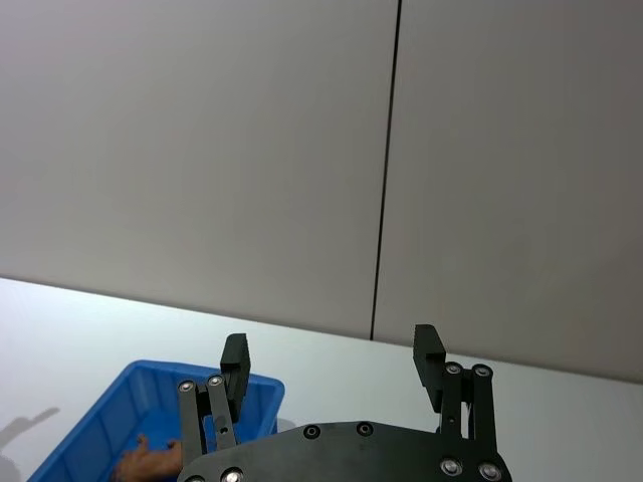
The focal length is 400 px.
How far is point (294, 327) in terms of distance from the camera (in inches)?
24.17

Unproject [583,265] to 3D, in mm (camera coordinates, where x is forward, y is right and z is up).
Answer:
(462, 310, -28)

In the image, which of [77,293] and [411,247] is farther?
[77,293]

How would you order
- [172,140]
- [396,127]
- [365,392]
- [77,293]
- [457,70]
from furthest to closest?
[77,293], [172,140], [365,392], [396,127], [457,70]

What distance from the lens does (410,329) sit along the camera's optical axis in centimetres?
56.2

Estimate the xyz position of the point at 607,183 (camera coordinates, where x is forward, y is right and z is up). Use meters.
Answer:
(0.418, 0.306, 0.062)

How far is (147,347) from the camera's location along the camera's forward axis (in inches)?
21.90

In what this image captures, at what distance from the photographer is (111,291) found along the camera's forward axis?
670 mm

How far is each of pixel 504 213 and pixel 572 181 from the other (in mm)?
75

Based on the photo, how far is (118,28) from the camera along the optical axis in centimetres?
47.5

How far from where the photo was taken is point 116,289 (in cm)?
66.6

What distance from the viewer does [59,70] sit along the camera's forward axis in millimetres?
517

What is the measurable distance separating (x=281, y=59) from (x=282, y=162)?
0.12 m

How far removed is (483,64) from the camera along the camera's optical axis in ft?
1.31

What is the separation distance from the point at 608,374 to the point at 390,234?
0.34m

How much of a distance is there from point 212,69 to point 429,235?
332mm

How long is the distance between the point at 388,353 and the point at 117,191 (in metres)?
0.46

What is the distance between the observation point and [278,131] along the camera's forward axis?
1.587 feet

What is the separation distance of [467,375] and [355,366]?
1.297ft

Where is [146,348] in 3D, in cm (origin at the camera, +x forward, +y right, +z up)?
(55.4, -24.5, -15.1)

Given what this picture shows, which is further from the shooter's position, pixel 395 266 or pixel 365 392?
pixel 395 266

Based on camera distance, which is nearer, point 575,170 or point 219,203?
point 575,170

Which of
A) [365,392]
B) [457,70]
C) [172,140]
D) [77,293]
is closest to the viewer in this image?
[457,70]
